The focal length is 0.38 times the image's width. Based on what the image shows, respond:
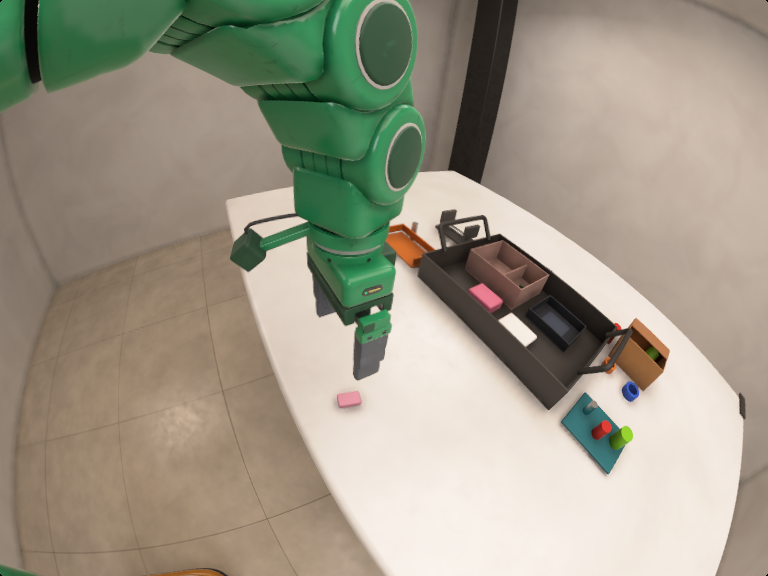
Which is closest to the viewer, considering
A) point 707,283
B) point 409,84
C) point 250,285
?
point 409,84

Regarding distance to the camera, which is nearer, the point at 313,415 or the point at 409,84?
the point at 409,84

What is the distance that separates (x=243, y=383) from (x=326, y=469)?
1.029m

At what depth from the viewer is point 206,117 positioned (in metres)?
1.504

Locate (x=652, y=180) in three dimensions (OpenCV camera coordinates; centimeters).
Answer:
(162.1, -64.9, 111.5)

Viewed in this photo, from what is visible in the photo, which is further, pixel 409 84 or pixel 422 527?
pixel 422 527

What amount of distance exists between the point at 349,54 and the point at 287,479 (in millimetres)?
1182

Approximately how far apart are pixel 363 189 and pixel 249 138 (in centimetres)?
216.3

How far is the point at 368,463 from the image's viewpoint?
0.335m

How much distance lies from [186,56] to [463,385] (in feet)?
1.658

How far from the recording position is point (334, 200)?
0.187 m

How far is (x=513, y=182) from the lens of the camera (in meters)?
2.064

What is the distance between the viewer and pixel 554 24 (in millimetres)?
1164

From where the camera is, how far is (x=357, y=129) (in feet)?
0.447

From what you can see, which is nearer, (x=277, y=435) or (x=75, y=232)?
(x=277, y=435)

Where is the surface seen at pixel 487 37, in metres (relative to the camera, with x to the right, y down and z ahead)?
(0.706, -1.709, 1.352)

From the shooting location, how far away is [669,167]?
0.984 m

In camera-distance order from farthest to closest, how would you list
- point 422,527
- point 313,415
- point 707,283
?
1. point 707,283
2. point 313,415
3. point 422,527

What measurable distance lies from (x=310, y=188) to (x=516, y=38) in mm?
2495

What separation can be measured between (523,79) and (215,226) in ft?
8.877

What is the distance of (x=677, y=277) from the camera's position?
1.116 metres

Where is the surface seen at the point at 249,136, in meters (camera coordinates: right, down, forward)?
(-0.999, -1.125, 1.778)

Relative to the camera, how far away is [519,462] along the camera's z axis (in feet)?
1.121
